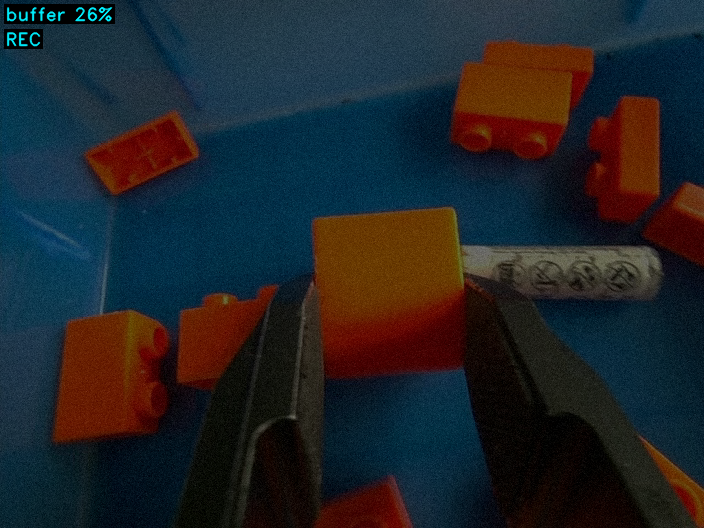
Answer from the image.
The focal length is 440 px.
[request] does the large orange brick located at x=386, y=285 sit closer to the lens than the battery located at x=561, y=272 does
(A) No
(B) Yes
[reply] (B)
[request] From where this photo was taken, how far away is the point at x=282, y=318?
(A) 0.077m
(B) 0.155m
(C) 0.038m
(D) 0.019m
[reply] (A)
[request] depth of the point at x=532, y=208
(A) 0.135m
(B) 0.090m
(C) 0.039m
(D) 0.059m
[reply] (A)
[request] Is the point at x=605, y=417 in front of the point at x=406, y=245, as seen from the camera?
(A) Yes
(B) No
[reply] (A)
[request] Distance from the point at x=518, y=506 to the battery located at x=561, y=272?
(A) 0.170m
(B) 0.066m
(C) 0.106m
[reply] (B)
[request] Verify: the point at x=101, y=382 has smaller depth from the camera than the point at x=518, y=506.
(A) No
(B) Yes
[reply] (A)
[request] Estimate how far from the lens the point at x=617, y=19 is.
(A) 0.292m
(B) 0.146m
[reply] (B)
